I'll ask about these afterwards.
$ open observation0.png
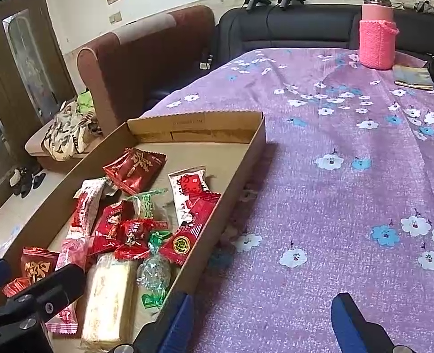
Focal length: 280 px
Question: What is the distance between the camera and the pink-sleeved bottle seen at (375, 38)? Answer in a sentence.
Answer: From the viewpoint of this photo, the pink-sleeved bottle seen at (375, 38) is 0.456 m away.

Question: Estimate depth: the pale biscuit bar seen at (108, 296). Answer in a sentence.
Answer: The photo places the pale biscuit bar seen at (108, 296) at a depth of 0.182 m.

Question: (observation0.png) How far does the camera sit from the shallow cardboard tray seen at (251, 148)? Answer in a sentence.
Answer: The distance from the camera to the shallow cardboard tray seen at (251, 148) is 0.262 m.

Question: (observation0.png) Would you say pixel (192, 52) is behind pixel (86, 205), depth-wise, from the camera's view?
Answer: Yes

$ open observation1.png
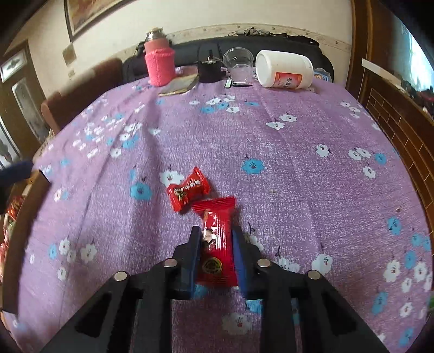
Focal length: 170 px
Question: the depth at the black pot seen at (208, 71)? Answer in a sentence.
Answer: The z-distance from the camera to the black pot seen at (208, 71) is 0.338 m.

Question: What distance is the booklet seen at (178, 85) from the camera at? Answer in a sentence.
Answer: From the viewpoint of this photo, the booklet seen at (178, 85) is 0.348 m away.

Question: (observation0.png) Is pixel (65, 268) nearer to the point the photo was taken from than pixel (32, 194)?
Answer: Yes

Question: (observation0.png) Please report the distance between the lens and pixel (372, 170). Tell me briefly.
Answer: In camera coordinates, pixel (372, 170) has a depth of 0.244 m.

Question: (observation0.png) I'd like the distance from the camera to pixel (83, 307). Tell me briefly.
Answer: The distance from the camera to pixel (83, 307) is 0.191 m.

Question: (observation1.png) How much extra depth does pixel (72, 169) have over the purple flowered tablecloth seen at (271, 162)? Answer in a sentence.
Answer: The distance from the camera to pixel (72, 169) exceeds that to the purple flowered tablecloth seen at (271, 162) by 0.046 m.

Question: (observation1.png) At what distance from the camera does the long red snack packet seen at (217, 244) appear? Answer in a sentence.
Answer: The distance from the camera to the long red snack packet seen at (217, 244) is 0.110 m.

